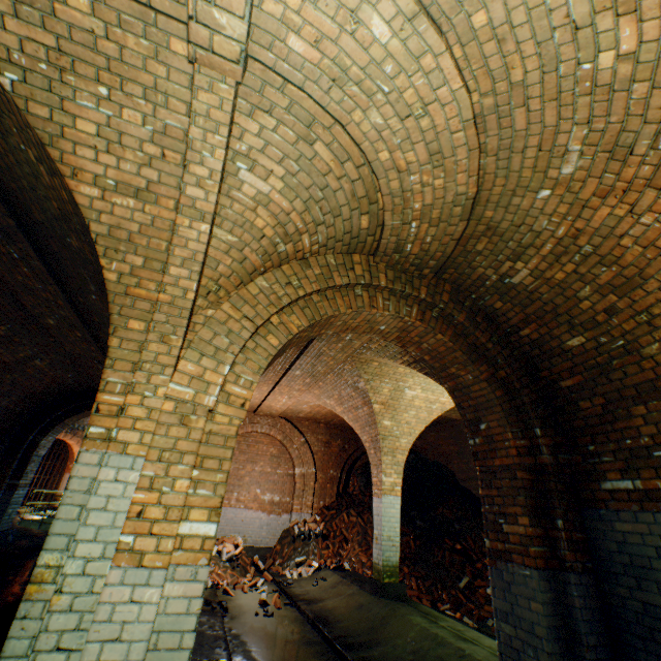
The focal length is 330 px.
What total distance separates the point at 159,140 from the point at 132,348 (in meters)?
1.74

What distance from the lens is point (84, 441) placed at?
2572 mm

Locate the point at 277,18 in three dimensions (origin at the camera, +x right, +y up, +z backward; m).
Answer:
(-0.33, 1.96, -2.07)

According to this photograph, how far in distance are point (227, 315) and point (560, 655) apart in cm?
448

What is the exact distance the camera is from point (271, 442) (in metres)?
12.6

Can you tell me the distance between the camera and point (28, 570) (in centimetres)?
800

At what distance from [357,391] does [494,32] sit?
22.1ft

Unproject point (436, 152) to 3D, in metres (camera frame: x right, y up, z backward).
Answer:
(0.88, 1.48, -2.75)

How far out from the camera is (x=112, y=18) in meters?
2.20

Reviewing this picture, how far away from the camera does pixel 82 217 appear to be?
3.01m

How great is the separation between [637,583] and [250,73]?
5.53 meters

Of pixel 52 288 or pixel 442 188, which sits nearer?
pixel 442 188

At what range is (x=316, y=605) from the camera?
6.96 metres

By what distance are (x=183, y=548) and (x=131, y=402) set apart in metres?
1.16

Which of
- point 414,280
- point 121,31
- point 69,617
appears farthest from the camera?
point 414,280

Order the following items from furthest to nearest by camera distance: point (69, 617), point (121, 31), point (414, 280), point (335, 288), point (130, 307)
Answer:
point (414, 280) → point (335, 288) → point (130, 307) → point (121, 31) → point (69, 617)

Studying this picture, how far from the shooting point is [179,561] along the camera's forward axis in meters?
2.41

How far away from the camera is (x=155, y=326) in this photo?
2.78 meters

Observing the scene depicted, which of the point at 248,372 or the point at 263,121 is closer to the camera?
the point at 263,121

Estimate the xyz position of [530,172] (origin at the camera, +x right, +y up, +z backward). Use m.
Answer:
(1.72, 1.36, -2.85)

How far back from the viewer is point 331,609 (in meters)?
6.70

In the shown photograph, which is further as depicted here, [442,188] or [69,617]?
[442,188]

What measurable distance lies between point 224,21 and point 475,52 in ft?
5.31
